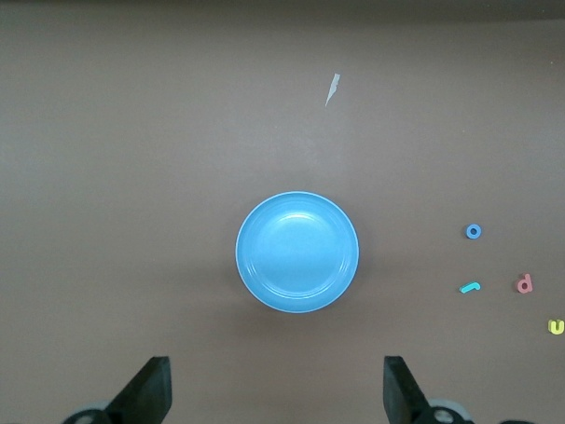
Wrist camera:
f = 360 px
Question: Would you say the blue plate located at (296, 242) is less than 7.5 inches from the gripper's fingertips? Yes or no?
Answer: no

